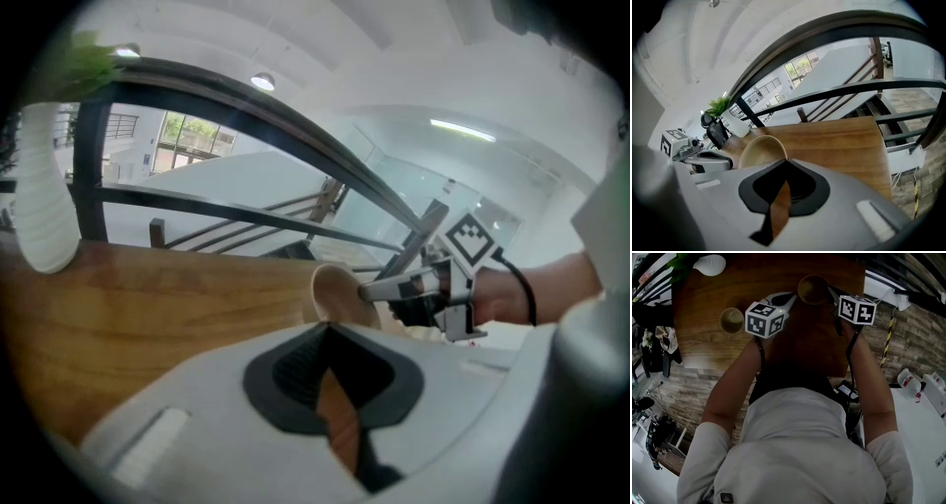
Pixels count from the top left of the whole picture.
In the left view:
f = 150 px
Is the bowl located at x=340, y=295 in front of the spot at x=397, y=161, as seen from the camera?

Yes

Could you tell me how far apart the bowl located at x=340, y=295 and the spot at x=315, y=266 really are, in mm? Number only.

160

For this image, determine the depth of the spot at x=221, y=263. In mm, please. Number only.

228

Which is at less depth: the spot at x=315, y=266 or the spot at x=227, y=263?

spot at x=227, y=263

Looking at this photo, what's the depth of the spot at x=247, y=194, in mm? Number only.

1578

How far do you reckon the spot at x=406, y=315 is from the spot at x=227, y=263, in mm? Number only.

312

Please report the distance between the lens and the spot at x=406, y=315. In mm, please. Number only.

203

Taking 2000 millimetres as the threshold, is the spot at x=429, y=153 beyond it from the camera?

Yes

